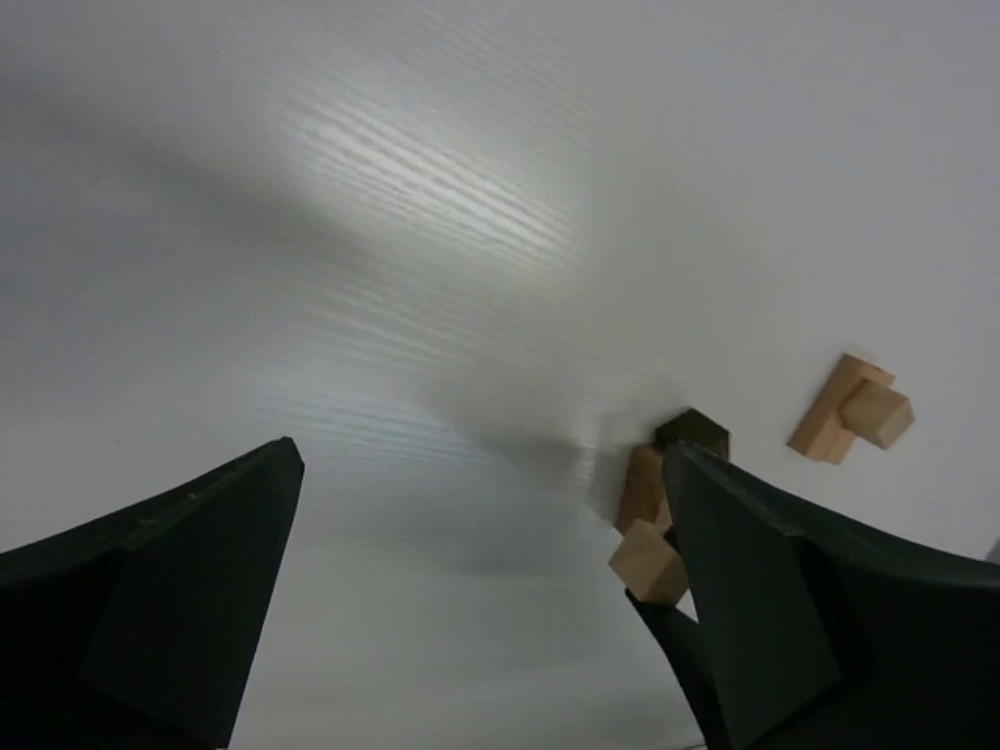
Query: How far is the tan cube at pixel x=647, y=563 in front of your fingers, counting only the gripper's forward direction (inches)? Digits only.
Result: 1.7
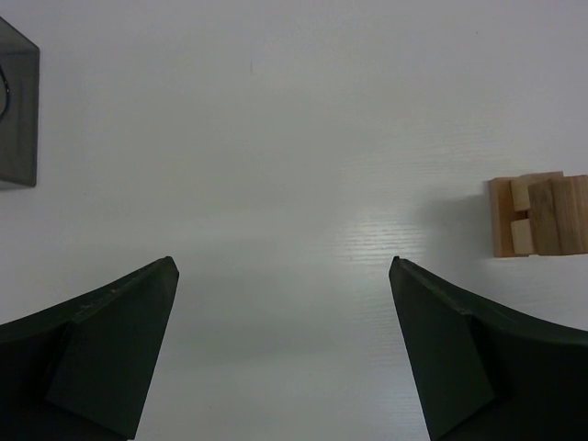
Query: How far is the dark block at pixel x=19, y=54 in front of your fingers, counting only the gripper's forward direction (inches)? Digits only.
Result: 10.8
